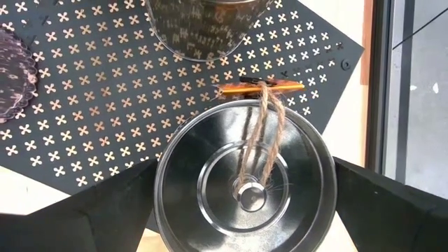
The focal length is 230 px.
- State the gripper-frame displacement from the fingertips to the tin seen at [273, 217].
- Right 1.2 centimetres, down 1.6 centimetres, back 1.6 centimetres
